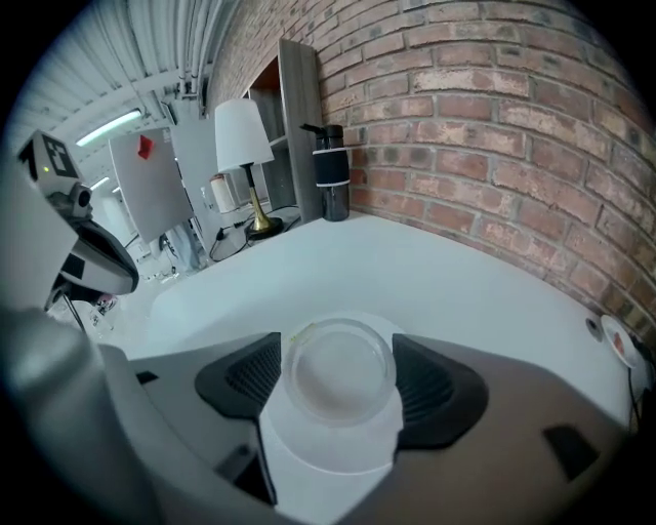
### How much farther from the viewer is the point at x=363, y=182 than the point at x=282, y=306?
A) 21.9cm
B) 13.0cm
A

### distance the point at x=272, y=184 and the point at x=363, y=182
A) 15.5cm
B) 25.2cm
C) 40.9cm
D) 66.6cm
C

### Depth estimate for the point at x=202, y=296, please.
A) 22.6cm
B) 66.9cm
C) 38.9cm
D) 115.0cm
A

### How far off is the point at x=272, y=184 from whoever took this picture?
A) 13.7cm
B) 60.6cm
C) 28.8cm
B

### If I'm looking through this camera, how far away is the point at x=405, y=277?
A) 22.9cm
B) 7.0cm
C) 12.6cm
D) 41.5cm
A

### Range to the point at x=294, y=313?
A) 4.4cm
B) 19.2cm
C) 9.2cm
B

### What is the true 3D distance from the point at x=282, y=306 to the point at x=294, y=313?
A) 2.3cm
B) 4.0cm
A

